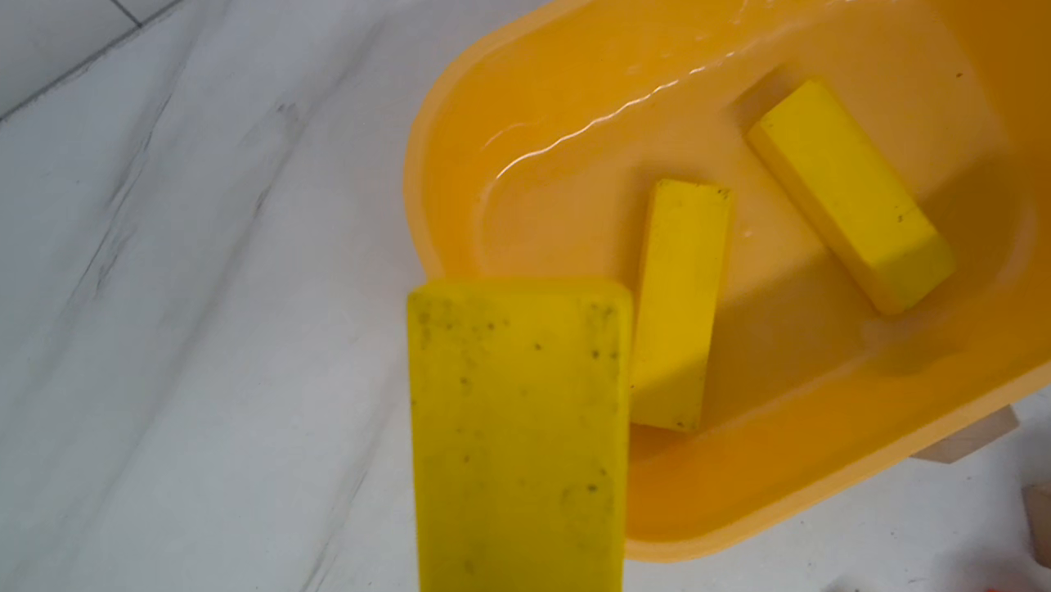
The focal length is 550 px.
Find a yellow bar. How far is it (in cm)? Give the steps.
Pixel: (514, 349)
Endpoints: (419, 557), (622, 557)
Span in the image = 622 − 419 = 203 px
Physical span ≈ 2.7 cm
Distance from the camera = focal length × physical span ÷ span in the image = 550 × 2.7 ÷ 203 = 7.3 cm
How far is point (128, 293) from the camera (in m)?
0.235
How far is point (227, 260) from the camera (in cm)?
23.5
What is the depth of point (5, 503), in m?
0.230
